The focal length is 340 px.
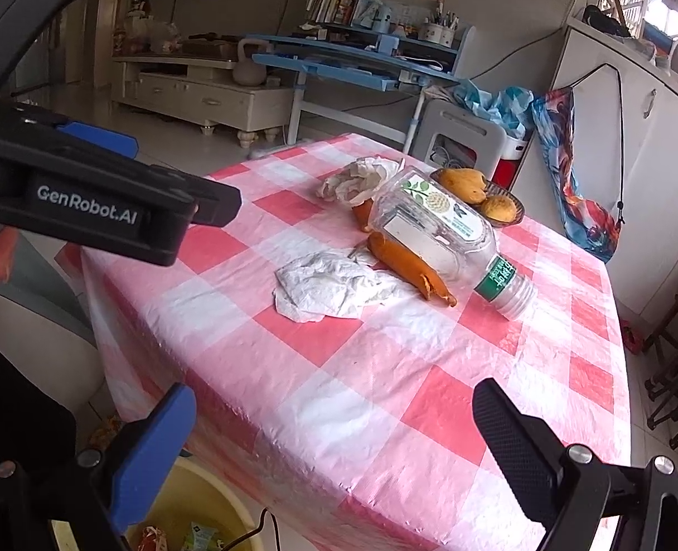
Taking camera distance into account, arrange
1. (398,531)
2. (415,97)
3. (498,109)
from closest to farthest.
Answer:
(398,531) → (498,109) → (415,97)

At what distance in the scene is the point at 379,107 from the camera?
147.1 cm

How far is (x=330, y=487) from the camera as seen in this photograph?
0.148 meters

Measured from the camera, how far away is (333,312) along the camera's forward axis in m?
0.236

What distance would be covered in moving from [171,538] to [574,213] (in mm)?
1411

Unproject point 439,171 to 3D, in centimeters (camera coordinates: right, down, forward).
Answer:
(14.9, -15.6, 48.1)

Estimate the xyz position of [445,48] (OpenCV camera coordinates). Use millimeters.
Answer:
(432, -924, 1124)

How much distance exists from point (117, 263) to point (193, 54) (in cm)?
196.5

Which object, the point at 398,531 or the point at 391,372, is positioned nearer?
the point at 398,531

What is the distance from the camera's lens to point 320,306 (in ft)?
0.775

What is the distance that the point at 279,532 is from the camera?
42.7cm

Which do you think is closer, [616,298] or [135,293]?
[135,293]

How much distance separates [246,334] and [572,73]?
1316 millimetres

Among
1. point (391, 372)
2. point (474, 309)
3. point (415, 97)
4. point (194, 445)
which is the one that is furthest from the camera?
point (415, 97)

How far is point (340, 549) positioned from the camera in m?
0.222

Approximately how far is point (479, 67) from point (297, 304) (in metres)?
1.461

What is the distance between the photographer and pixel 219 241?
27.5 centimetres

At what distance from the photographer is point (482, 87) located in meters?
1.229

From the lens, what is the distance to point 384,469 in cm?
15.6

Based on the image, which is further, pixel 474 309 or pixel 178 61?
pixel 178 61

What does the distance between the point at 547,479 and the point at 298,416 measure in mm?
136

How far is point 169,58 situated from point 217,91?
0.544 meters

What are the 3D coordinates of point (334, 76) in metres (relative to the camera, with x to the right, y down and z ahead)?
(-0.012, -0.661, 1.004)
